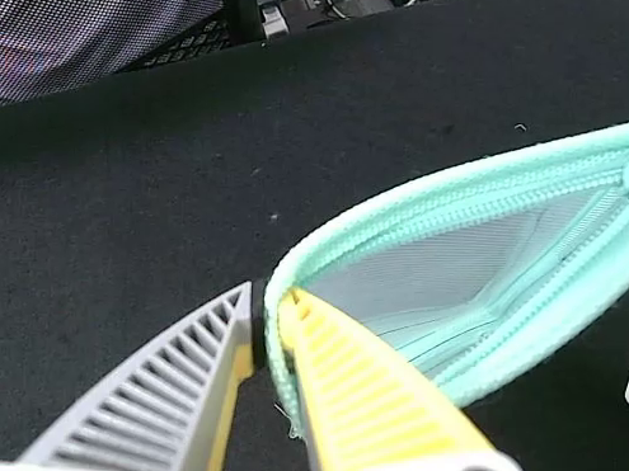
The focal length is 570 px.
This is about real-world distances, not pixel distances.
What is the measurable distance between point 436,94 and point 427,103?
0.010 meters

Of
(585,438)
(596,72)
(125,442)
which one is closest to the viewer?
(125,442)

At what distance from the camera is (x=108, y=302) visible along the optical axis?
0.390 m

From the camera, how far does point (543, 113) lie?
1.272 feet

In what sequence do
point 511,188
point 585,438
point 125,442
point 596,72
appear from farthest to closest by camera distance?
point 596,72 > point 585,438 > point 511,188 > point 125,442

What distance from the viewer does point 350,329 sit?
11.9cm

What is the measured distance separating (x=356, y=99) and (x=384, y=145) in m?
0.055

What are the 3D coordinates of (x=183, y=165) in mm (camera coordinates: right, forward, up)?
(-103, 448, 55)

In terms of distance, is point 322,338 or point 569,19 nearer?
point 322,338

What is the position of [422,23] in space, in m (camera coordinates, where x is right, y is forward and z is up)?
(0.088, 0.469, 0.172)

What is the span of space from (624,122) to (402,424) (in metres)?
0.345

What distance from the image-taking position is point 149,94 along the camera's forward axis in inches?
19.84

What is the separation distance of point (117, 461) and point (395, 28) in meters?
0.450

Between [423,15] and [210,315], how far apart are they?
1.360 ft

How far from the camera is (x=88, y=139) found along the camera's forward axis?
492 mm

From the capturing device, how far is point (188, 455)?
0.088 metres

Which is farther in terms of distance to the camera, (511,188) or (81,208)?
(81,208)

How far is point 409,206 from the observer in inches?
5.55

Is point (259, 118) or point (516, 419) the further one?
point (259, 118)

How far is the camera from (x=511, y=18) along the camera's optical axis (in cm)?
44.9

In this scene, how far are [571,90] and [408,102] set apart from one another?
109mm

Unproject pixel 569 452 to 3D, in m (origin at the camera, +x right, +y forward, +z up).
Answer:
(0.120, 0.274, -0.102)

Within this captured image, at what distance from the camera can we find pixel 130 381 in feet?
0.336
